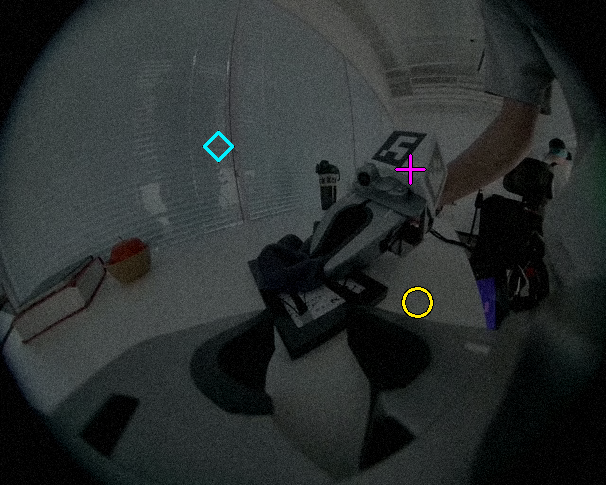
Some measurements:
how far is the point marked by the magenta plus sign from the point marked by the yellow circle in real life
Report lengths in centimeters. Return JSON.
{"estimate_cm": 14.4}
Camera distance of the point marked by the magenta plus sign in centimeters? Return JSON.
{"estimate_cm": 10.7}
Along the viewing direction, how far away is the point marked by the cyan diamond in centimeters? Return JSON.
{"estimate_cm": 40.3}
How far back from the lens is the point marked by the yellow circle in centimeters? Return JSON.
{"estimate_cm": 13.4}
